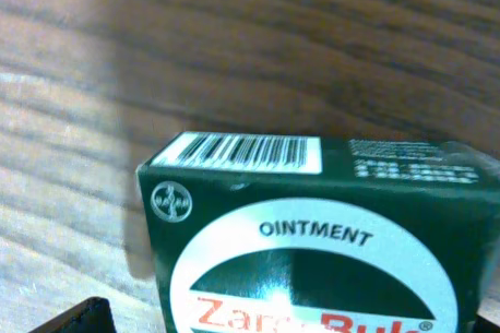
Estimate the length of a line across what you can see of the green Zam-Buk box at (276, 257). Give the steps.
Real size ~ 5.9 cm
Endpoints: (155, 258), (496, 257)
Size in pixels = sqrt((496 - 155)**2 + (258 - 257)**2) = 341 px
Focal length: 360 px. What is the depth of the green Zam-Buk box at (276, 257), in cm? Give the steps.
Distance from the camera = focal length * real size / size in pixels = 360 * 5.9 / 341 = 6.2 cm
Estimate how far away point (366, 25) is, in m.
0.070
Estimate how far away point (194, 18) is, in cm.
7.4
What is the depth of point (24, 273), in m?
0.116
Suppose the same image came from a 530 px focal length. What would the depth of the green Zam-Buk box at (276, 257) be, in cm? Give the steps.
Distance from the camera = focal length * real size / size in pixels = 530 * 5.9 / 341 = 9.2 cm
